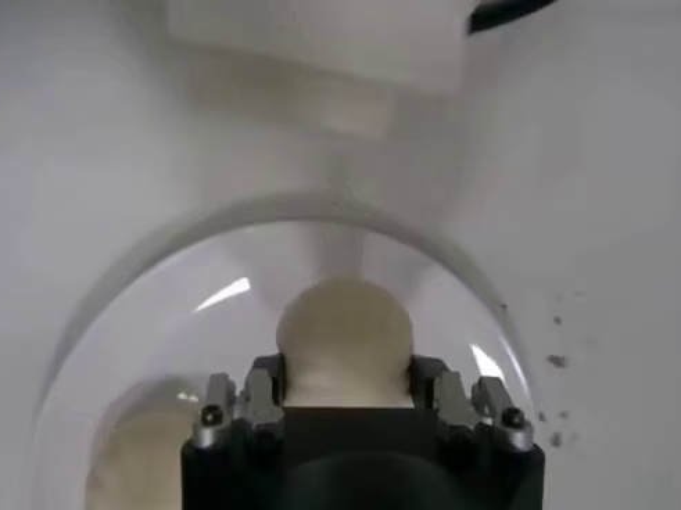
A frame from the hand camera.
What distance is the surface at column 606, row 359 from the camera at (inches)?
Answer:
13.4 inches, roughly.
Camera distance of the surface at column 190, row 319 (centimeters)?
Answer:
Close to 27.6 centimeters.
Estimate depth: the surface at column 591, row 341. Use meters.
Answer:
Close to 0.339 meters.
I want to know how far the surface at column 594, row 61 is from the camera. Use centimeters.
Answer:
The camera is 35.2 centimeters from the surface at column 594, row 61.
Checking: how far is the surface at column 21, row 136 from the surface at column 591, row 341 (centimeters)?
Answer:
About 41.6 centimeters apart.
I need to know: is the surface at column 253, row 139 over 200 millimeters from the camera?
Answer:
yes
